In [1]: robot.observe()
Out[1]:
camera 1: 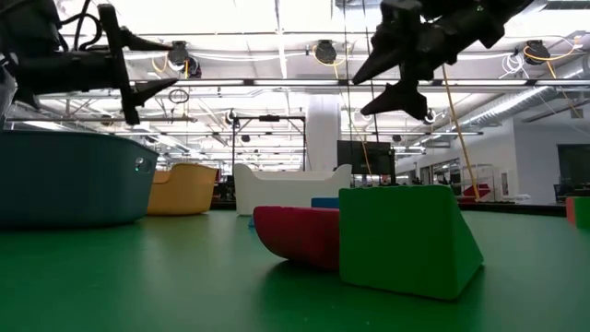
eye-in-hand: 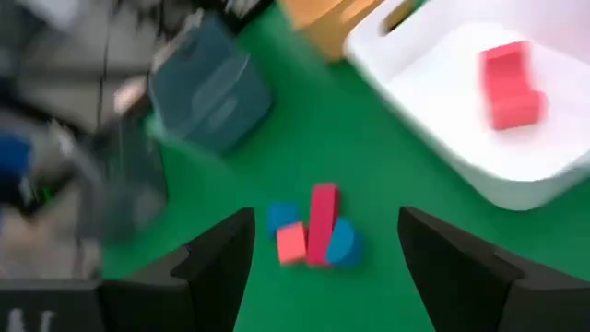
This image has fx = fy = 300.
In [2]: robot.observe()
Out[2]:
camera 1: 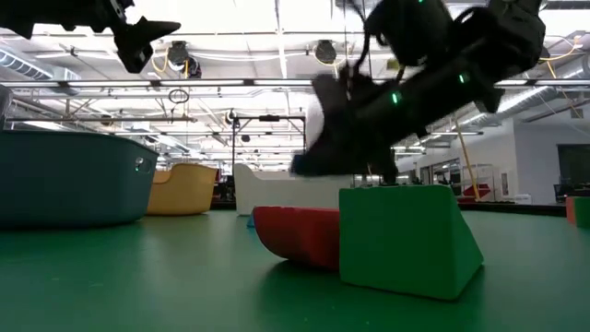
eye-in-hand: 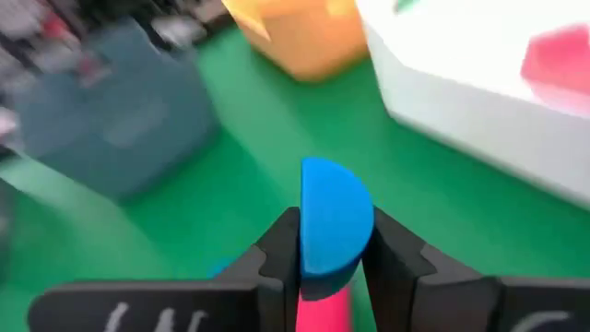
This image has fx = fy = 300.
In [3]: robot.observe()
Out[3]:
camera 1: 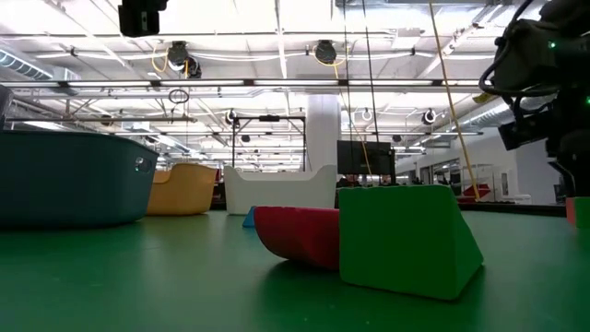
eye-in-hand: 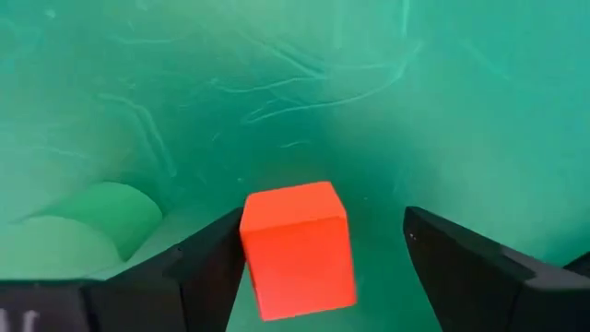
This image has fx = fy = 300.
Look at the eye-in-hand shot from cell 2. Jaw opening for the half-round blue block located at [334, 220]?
2.0 cm.

